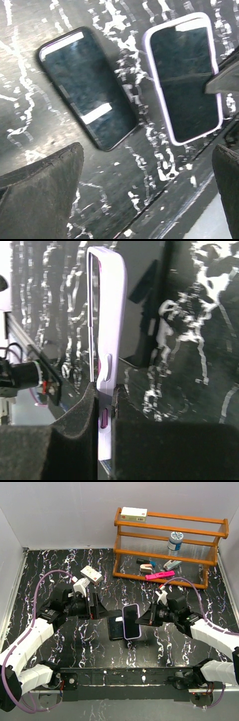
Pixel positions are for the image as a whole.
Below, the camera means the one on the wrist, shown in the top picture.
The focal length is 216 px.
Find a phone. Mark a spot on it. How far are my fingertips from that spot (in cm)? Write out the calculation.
Where the fingertips would meet: at (147, 147), depth ≈ 14.9 cm
Phone: at (184, 79), depth ≈ 24.7 cm
Forward = object depth - fingertip depth = 24.7 - 14.9 = 9.8 cm
Right of the fingertips ≈ 4.2 cm
Down from the fingertips ≈ -6.6 cm
Total distance = √(forward² + right² + down²) = √(9.8² + 4.2² + (-6.6)²) = 12.5 cm
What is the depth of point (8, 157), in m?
0.222
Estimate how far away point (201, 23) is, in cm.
22.7
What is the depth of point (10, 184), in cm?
7.6
